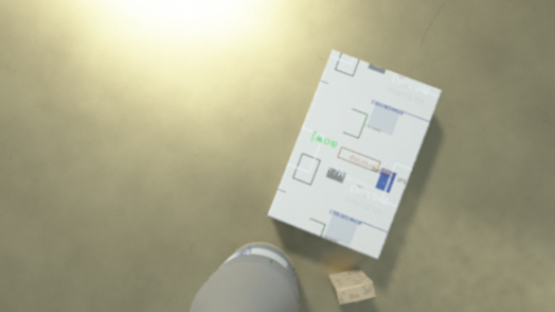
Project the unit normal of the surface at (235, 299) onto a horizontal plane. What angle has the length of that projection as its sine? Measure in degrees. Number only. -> 66
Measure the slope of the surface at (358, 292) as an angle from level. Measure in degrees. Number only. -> 1
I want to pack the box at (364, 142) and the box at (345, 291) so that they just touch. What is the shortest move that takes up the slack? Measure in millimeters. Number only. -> 13
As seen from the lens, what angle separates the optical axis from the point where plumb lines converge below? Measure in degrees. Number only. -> 6
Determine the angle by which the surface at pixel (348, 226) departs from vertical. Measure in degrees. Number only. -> 90
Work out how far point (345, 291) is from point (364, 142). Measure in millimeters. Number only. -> 99
